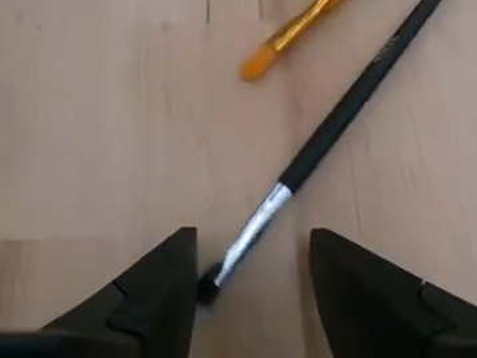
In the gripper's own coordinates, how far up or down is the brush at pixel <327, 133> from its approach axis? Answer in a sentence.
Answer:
Move the gripper 0.026 m up.
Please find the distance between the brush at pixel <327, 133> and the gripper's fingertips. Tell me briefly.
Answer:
approx 0.038 m
